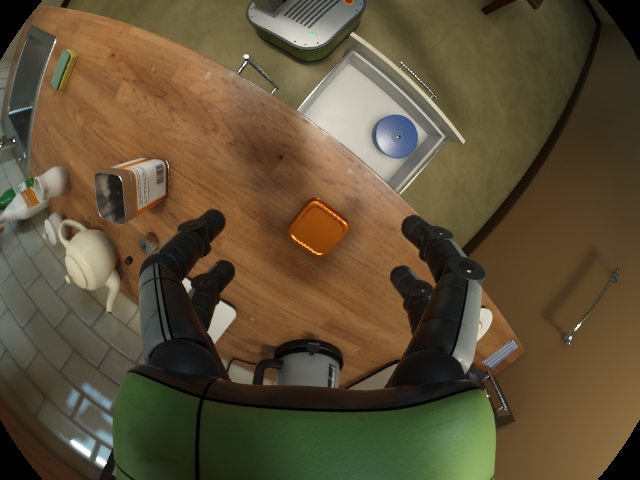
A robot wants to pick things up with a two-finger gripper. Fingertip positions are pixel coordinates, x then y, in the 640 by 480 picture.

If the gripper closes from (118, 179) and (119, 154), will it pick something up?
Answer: Yes

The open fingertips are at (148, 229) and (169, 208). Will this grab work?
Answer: No

